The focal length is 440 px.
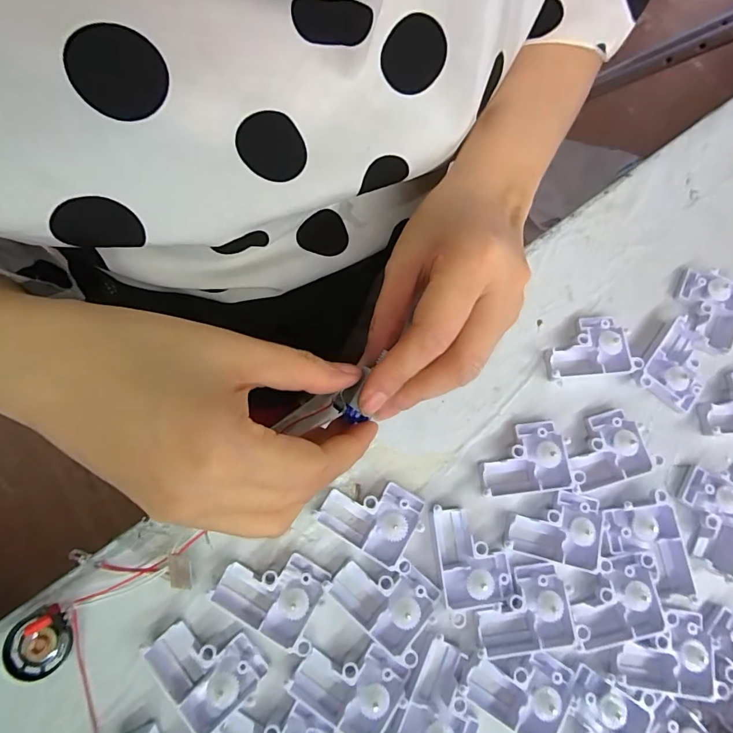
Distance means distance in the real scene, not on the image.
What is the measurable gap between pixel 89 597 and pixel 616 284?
32.8 cm

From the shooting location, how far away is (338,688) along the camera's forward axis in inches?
7.94

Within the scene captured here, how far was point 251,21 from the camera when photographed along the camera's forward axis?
0.534ft

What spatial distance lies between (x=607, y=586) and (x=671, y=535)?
4.4cm

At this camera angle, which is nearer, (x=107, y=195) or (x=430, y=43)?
(x=107, y=195)

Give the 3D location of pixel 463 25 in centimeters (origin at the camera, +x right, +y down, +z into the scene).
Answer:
(4.4, -15.6, 19.9)

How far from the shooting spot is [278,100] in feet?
0.629

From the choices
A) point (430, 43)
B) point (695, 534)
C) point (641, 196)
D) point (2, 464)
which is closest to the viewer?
point (430, 43)

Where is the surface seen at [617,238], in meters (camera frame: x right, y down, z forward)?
(0.160, -0.082, 0.279)

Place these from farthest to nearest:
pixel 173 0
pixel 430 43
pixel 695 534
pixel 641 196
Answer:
pixel 641 196
pixel 695 534
pixel 430 43
pixel 173 0

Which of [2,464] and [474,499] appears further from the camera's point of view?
[2,464]

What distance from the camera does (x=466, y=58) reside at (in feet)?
0.690

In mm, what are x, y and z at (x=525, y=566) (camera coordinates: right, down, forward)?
(81, 101, 222)

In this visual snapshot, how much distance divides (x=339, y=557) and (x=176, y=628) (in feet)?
0.261

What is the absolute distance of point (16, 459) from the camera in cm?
92.5

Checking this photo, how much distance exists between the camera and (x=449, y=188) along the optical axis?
0.228 metres

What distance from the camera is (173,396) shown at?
0.473ft

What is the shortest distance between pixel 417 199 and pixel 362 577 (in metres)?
0.228

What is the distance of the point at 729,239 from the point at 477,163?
0.605ft

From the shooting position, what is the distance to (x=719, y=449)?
0.816 ft

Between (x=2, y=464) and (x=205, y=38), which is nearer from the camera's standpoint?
(x=205, y=38)

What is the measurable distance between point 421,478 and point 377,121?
0.183 metres

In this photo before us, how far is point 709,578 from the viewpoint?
23.1cm
